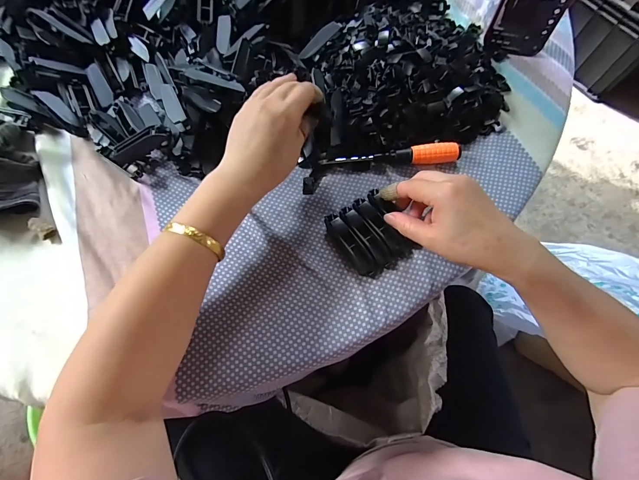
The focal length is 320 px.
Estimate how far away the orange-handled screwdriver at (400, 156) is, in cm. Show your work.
Edges: (318, 161), (461, 154)
Physical span across the view ≈ 16.2 cm
Span in the image = √((461 − 318)² + (161 − 154)²) = 143 px
Distance = focal length × physical span / span in the image = 320 × 16.2 / 143 = 36.3 cm
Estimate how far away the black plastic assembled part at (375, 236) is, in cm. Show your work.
Edges: (354, 200), (392, 267)
Physical span across the view ≈ 8.1 cm
Span in the image = √((392 − 354)² + (267 − 200)²) = 77 px
Distance = focal length × physical span / span in the image = 320 × 8.1 / 77 = 33.7 cm
